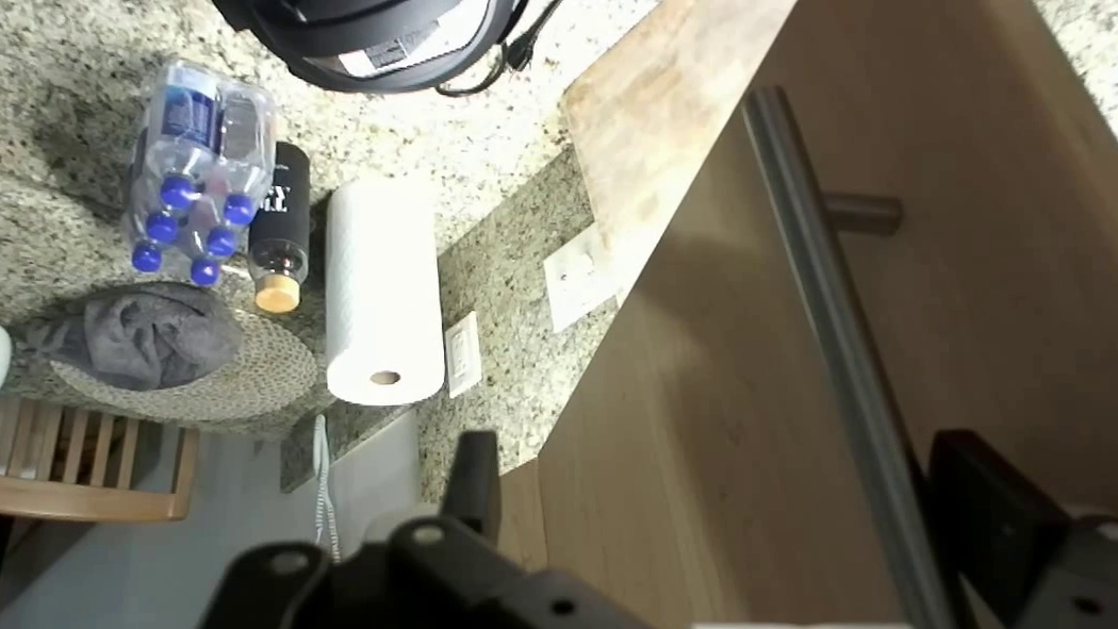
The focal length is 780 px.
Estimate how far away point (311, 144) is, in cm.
103.5
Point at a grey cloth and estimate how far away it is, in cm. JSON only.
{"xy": [145, 336], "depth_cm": 106.9}
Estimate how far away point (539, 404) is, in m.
1.031
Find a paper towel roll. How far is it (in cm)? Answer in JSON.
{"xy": [387, 358], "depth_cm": 100.2}
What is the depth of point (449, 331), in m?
1.216
